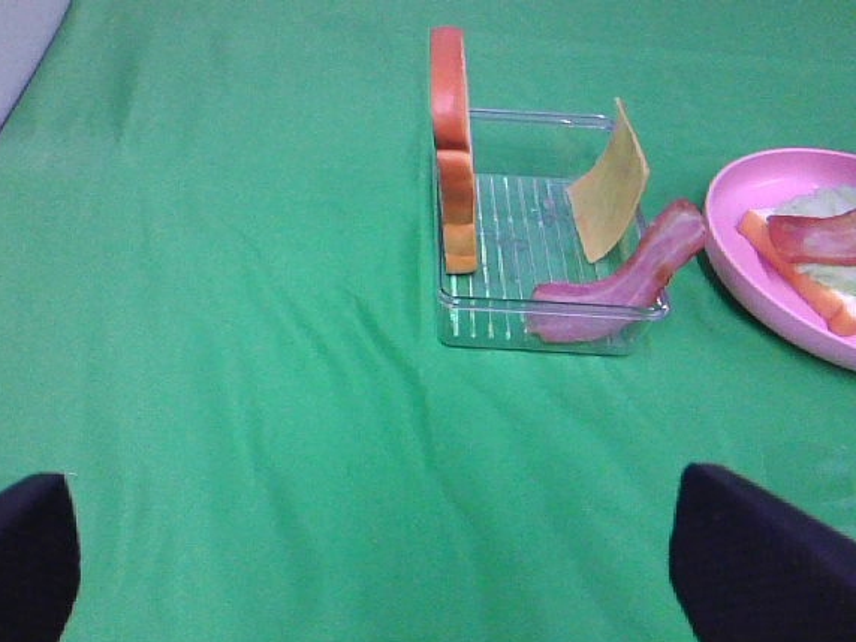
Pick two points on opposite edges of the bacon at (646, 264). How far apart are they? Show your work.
True span ≈ 11.1 cm
Edge pixels: (538, 333), (706, 227)
Span in pixels = sqrt((706 - 538)^2 + (333 - 227)^2) = 199 px
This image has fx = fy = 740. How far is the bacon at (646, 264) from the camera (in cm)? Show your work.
Depth = focal length * true span / span in pixels = 740 * 11.1 / 199 = 41.3 cm
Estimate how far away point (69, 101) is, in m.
0.609
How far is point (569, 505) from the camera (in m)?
0.398
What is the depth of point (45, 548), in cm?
10.9
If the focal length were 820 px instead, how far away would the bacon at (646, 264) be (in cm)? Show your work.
Depth = focal length * true span / span in pixels = 820 * 11.1 / 199 = 45.7 cm
